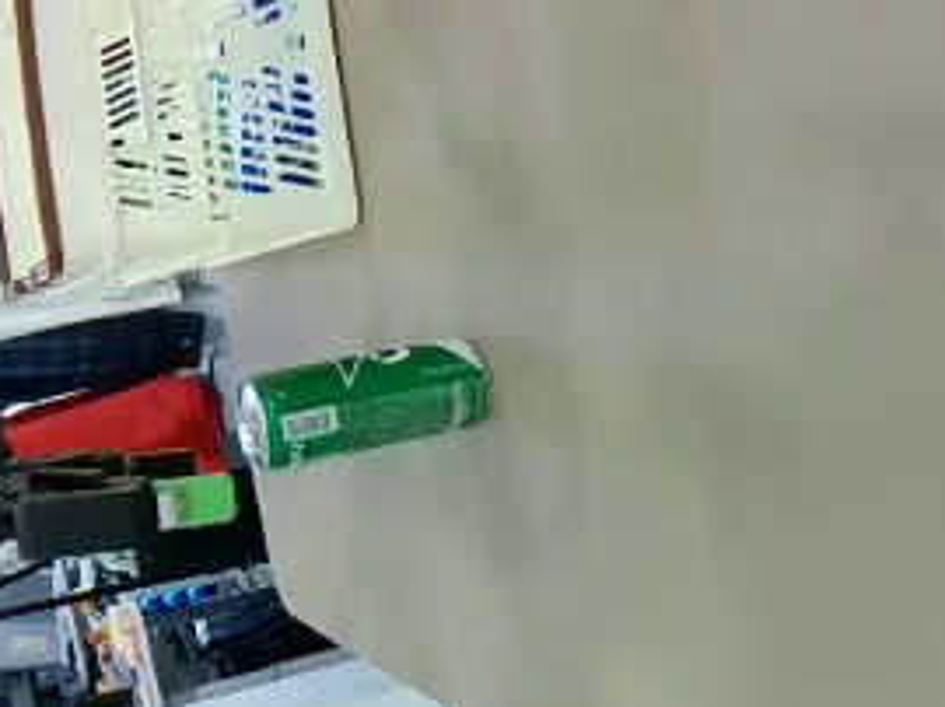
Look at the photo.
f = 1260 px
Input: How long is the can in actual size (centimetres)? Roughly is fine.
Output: 14 cm
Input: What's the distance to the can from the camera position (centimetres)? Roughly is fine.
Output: 65 cm
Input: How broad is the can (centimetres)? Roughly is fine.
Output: 5 cm
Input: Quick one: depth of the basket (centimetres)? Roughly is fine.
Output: 73 cm
